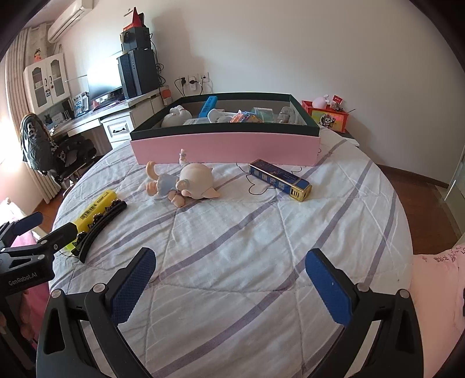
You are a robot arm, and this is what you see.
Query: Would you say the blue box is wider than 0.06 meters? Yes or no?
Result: No
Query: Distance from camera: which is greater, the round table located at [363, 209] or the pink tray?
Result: The pink tray
